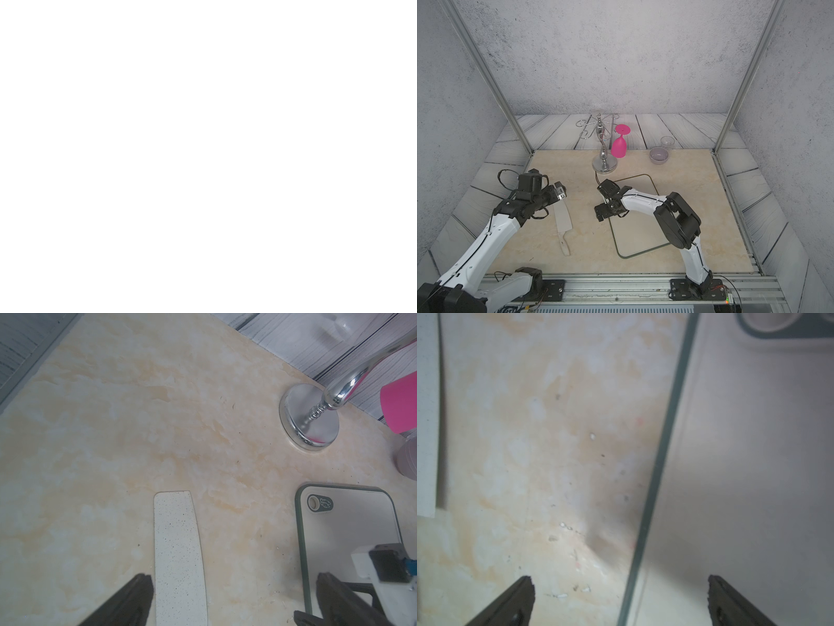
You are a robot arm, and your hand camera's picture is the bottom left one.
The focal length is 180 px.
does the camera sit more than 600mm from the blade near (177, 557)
No.
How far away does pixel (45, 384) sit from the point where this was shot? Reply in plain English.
The distance from the camera to pixel (45, 384) is 27.4cm.
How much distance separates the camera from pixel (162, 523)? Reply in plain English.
Pixel (162, 523) appears at a camera distance of 25.8cm.
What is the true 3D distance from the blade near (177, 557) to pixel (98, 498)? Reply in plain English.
The segment joining the blade near (177, 557) and pixel (98, 498) has a length of 13.1cm.
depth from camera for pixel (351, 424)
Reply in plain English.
Pixel (351, 424) appears at a camera distance of 43.2cm.
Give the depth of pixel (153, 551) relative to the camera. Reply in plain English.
Pixel (153, 551) appears at a camera distance of 24.7cm.
